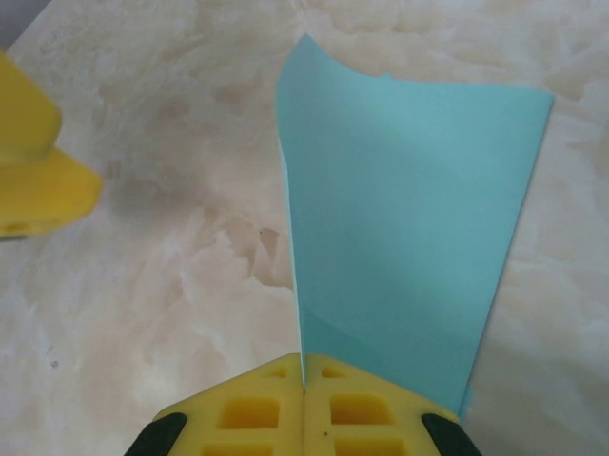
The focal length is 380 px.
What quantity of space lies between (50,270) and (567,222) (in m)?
0.234

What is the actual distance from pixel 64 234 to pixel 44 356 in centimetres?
7.0

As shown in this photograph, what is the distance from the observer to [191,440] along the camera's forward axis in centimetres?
5.7

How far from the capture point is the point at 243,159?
0.572 ft

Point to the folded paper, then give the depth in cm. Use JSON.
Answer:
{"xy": [400, 218], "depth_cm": 12.8}

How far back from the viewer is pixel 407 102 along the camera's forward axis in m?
0.148

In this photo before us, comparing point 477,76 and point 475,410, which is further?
point 477,76

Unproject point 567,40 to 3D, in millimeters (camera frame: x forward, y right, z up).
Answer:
(132, 94, 68)

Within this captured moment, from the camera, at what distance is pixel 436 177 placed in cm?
12.9

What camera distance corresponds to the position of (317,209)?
0.475 ft

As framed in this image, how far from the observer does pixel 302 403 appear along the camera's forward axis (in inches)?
2.65

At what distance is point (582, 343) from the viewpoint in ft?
0.308

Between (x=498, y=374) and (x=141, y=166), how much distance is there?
7.60 inches

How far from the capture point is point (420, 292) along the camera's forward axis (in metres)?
0.115

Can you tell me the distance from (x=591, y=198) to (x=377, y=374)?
8.1cm

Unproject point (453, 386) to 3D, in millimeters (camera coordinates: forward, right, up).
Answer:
(101, 40, -42)

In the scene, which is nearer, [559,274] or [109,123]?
[559,274]

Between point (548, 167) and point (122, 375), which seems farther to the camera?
point (122, 375)
